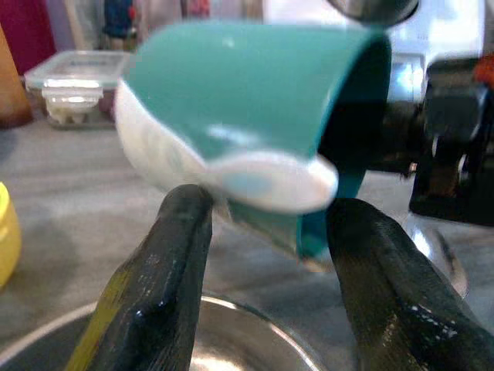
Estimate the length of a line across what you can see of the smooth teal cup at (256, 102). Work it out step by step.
True span ~ 10.1 cm
Endpoints: (142, 46), (368, 158)
Span in pixels = sqrt((368 - 142)**2 + (158 - 46)**2) = 252 px
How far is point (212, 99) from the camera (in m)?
0.09
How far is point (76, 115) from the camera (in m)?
0.35
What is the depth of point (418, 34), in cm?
41.3
